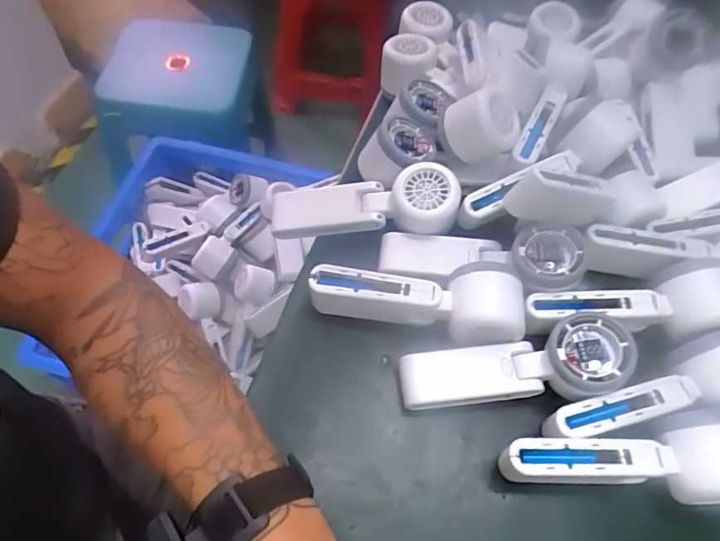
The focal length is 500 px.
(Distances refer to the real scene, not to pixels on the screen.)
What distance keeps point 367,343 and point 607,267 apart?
0.214m

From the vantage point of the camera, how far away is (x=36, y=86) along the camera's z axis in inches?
48.49

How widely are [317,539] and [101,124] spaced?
0.889 metres

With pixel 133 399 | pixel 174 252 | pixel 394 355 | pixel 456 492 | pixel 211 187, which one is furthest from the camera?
pixel 211 187

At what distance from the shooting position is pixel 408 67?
1.616 feet

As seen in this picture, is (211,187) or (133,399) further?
(211,187)

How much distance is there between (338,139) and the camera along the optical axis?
138.2 cm

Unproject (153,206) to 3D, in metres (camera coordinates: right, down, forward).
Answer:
(-0.354, -0.110, 0.859)

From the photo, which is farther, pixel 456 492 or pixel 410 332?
pixel 410 332

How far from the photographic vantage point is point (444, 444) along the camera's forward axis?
37.2 cm

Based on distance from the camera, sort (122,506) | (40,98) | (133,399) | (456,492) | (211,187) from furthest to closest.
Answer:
1. (40,98)
2. (211,187)
3. (122,506)
4. (456,492)
5. (133,399)

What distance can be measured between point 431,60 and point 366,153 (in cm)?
13.9

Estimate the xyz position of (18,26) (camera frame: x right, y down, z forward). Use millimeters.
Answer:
(-795, -567, 1167)

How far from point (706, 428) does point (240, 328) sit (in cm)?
60.8

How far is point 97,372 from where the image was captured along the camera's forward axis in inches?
12.54

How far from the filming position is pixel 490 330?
383 millimetres

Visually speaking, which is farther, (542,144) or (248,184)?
(248,184)

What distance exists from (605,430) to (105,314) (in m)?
0.343

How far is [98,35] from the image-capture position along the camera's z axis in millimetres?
1236

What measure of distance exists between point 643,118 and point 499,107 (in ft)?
0.537

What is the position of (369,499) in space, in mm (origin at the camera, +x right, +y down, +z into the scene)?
(7, 160, 350)

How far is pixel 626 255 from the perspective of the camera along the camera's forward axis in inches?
16.35

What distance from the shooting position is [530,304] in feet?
1.285
